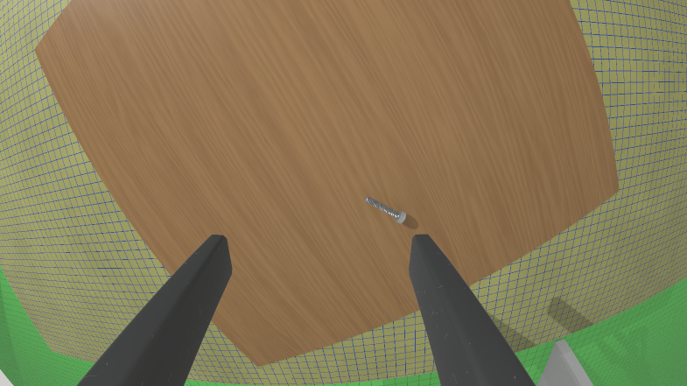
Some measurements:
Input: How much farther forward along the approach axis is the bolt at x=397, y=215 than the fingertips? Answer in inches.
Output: 3.5
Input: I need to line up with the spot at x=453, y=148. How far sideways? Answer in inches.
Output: 3.1 right
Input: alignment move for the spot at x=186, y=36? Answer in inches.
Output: 3.4 left, 3.4 up
